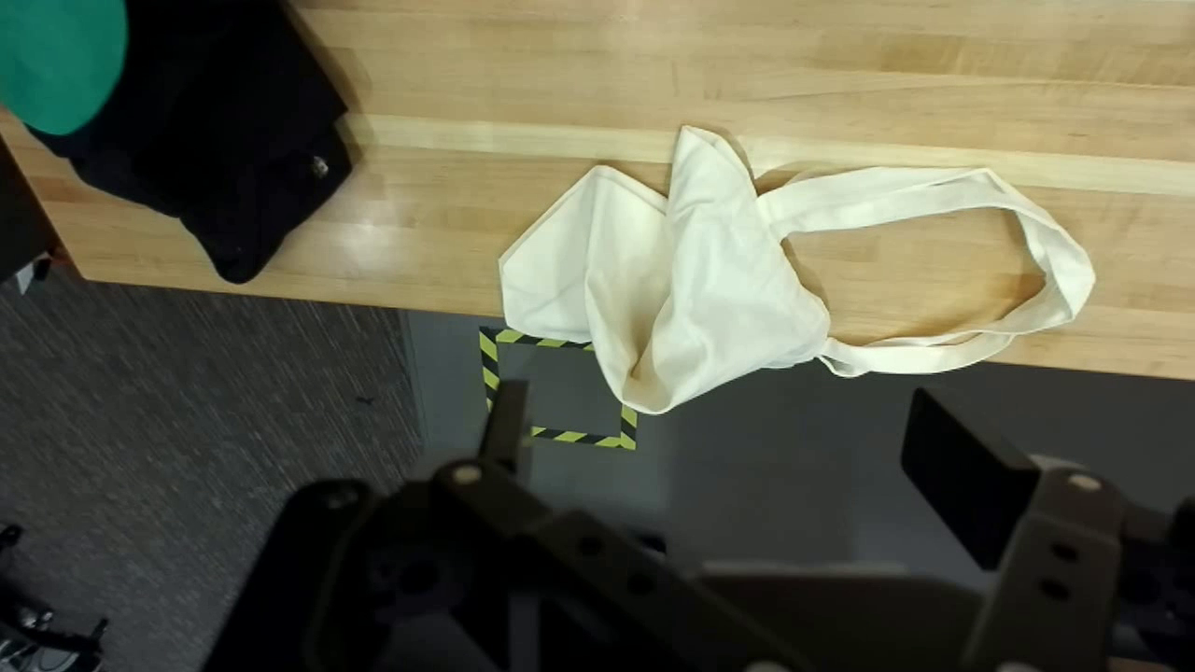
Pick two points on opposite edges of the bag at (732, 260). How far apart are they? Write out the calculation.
Physical size ≈ 44.5 cm
Opposite edges: (501, 295), (1049, 214)
Apparent size = √((1049 - 501)² + (295 - 214)²) = 554 px
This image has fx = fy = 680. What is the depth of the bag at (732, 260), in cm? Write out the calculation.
Distance from the camera = focal length · physical size / apparent size = 680 · 44.5 / 554 = 54.6 cm
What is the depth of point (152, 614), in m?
3.673
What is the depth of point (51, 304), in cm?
225.4
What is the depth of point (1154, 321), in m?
0.573
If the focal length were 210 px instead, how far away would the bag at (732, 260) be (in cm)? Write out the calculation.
Distance from the camera = focal length · physical size / apparent size = 210 · 44.5 / 554 = 16.9 cm
